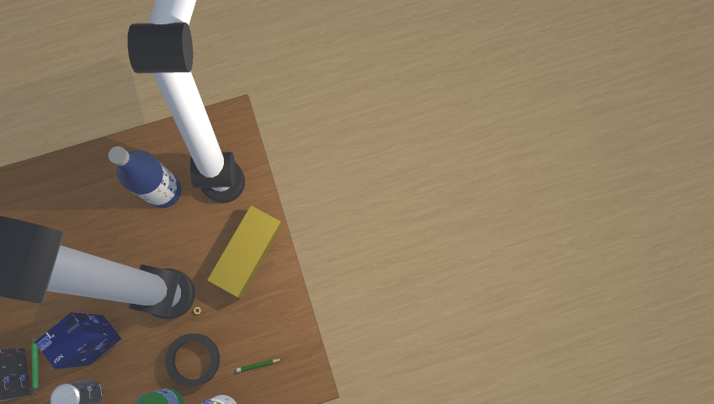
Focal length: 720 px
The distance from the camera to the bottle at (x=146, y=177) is 1.30 m.
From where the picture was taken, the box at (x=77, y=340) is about 1.28 m away.
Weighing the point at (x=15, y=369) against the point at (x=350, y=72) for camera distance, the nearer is the point at (x=15, y=369).
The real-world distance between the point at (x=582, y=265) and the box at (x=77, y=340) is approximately 1.47 m.
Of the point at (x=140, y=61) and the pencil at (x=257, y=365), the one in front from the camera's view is the point at (x=140, y=61).
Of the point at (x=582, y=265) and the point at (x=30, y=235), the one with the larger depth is the point at (x=582, y=265).
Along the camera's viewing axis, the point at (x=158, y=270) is 1.32 m out.
